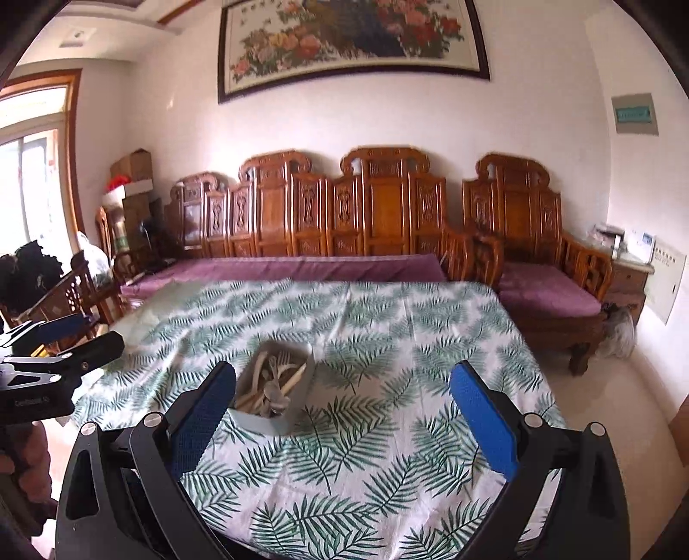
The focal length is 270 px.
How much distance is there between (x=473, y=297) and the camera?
79.1 centimetres

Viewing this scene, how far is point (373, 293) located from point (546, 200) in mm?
1344

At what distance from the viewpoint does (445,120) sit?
1246 mm

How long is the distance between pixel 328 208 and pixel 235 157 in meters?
0.795

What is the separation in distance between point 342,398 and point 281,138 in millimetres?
1598

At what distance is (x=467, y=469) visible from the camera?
306 mm

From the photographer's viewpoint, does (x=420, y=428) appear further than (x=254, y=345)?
No

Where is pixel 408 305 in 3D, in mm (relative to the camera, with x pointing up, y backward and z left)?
(-43, -776, -197)

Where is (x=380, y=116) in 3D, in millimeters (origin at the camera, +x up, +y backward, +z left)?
(1032, -1318, -222)

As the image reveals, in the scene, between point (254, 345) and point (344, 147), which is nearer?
point (254, 345)

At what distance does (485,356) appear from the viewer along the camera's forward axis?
1.767 feet

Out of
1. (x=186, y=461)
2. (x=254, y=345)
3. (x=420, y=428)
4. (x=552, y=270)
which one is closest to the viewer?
(x=186, y=461)

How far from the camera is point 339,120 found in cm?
137.0

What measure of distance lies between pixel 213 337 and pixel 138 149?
7.065 ft

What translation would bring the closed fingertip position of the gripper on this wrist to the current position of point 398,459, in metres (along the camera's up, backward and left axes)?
(-0.226, -0.216, -0.084)

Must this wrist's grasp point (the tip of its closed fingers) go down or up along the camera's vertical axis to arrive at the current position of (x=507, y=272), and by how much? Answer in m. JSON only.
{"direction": "up", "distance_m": 0.133}

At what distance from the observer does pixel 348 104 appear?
1317mm

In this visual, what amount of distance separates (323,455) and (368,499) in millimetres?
106

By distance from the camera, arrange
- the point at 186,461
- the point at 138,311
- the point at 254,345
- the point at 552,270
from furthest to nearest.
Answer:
the point at 552,270 → the point at 138,311 → the point at 254,345 → the point at 186,461

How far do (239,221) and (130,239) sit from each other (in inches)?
37.71

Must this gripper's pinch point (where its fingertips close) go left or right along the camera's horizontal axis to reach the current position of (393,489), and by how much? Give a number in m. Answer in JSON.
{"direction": "right", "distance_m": 0.071}

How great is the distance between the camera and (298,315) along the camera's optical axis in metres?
0.761

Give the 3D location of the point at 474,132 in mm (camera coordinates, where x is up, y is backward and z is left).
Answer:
(945, -1231, -782)

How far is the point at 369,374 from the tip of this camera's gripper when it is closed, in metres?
0.427

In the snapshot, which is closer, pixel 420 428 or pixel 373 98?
pixel 420 428

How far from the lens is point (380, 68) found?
1161 millimetres

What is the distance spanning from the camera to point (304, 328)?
0.703m
